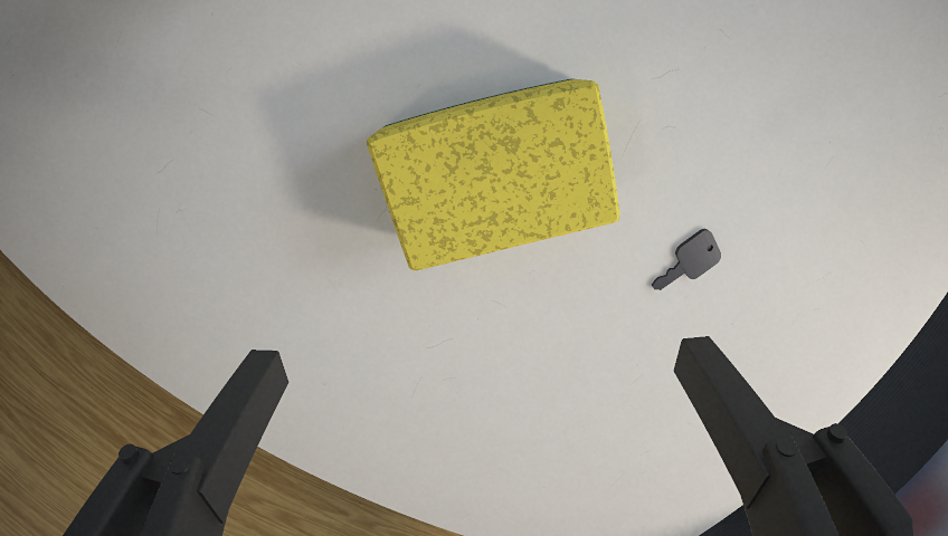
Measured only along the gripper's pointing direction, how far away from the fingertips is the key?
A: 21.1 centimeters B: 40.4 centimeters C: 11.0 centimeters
C
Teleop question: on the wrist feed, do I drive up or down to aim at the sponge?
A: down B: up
B
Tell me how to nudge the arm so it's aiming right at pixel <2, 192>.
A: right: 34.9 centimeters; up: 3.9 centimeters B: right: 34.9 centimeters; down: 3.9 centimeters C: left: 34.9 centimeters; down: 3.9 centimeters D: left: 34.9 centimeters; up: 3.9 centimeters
D
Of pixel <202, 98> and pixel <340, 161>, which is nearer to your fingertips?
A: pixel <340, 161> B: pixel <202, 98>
A
